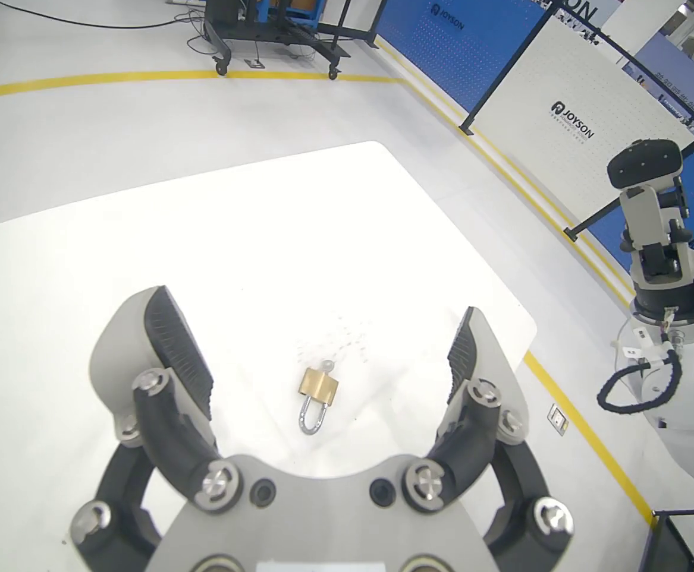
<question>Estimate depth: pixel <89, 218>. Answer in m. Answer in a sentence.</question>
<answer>Measured from the camera, pixel <89, 218> is 0.35 m away.</answer>
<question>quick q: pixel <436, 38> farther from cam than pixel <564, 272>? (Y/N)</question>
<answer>Y</answer>
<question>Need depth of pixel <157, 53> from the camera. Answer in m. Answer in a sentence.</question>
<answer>The image puts pixel <157, 53> at a depth of 1.74 m.</answer>
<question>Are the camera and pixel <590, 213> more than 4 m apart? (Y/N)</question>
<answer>N</answer>
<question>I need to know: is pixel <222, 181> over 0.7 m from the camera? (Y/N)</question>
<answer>N</answer>
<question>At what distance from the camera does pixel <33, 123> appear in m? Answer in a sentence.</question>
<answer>Pixel <33, 123> lies at roughly 1.15 m from the camera.</answer>
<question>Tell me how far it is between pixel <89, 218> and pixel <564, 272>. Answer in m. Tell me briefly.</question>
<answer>Straight-line distance, pixel <89, 218> to pixel <564, 272>: 2.77 m.</answer>
